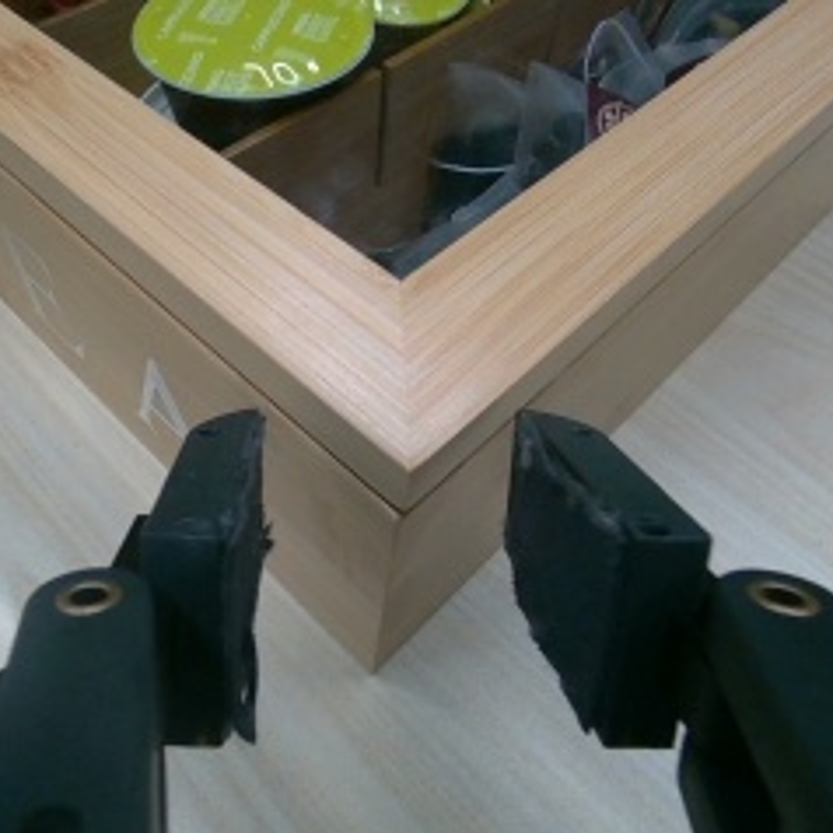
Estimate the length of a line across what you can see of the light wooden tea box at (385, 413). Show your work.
True size ≈ 12.9 cm
Endpoints: (385, 64), (385, 656)
Apparent size = 656 − 64 = 592 px
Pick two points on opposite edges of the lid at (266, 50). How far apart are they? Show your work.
True size ≈ 4.9 cm
Endpoints: (134, 50), (365, 50)
Apparent size = 365 − 134 = 231 px
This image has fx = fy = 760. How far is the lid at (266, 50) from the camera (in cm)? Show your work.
Depth = focal length × true size ÷ apparent size = 760 × 4.9 ÷ 231 = 16.1 cm
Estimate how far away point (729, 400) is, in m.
0.21
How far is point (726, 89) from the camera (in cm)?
14.4
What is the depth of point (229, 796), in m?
0.15
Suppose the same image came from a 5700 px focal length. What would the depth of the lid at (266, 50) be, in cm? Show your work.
Depth = focal length × true size ÷ apparent size = 5700 × 4.9 ÷ 231 = 120.9 cm
